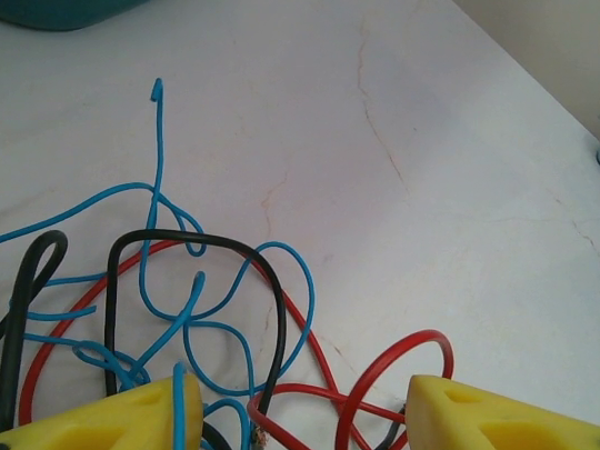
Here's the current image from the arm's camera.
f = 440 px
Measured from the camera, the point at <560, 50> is 51.6 centimeters away.
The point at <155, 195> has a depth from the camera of 18.4 centimeters.
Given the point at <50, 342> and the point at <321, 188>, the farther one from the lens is the point at <321, 188>.
